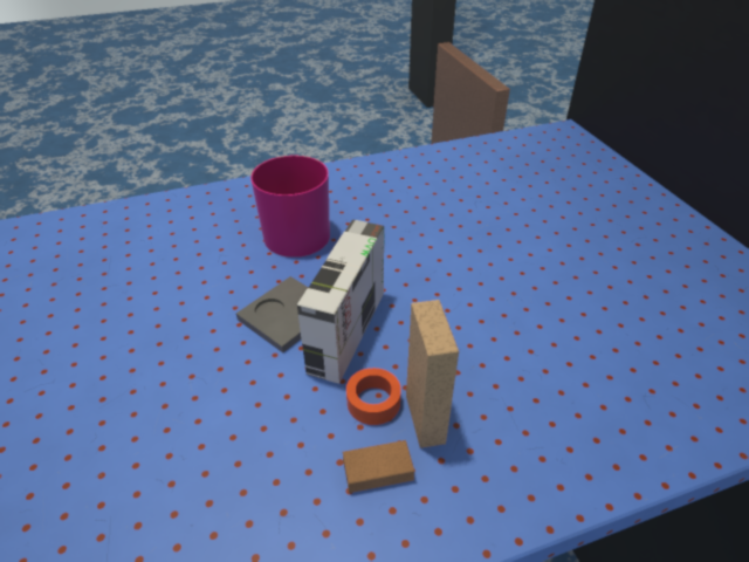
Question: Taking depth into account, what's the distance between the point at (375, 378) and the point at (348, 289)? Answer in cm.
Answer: 8.9 centimetres.

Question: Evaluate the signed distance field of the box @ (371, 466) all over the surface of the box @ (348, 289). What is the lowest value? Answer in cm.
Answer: 7.9 centimetres.

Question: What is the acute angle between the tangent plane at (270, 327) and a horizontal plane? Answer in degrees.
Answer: 0 deg.

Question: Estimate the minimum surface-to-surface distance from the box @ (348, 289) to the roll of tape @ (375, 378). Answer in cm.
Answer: 1.4 centimetres.

